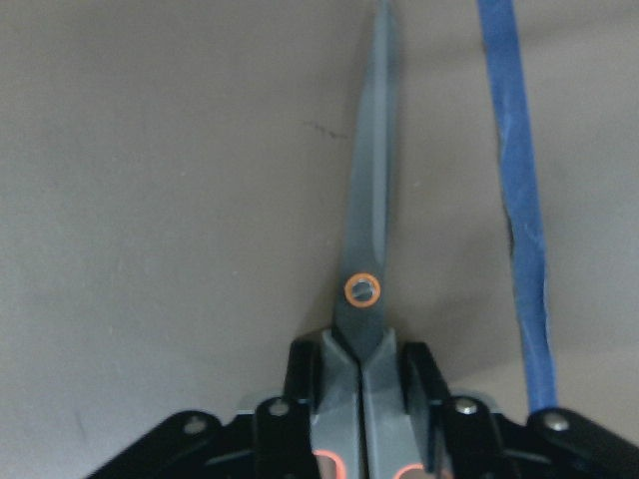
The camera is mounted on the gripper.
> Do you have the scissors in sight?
Yes.
